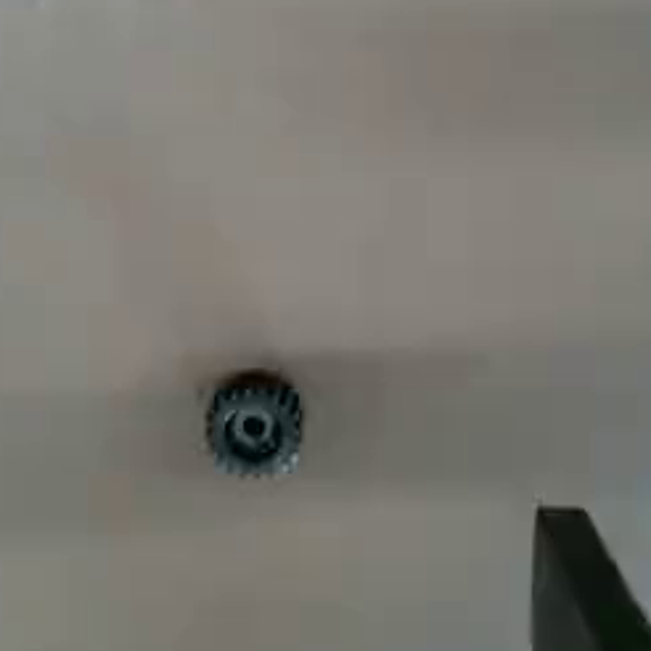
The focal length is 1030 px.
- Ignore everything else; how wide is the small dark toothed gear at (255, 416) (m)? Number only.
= 0.021
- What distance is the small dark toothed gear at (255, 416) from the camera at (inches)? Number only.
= 9.0
